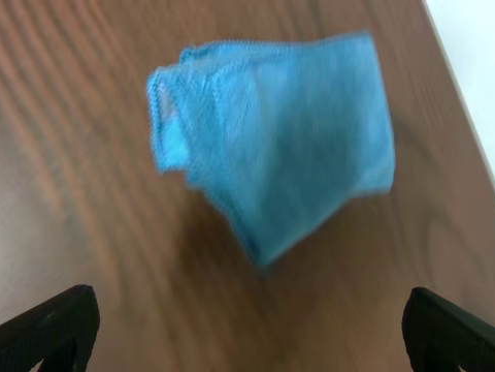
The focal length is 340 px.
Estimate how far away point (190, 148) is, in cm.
17.5
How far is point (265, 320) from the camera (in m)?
0.238
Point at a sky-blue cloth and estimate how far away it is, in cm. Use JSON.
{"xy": [277, 140], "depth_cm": 19.1}
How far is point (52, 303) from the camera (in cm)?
7.8
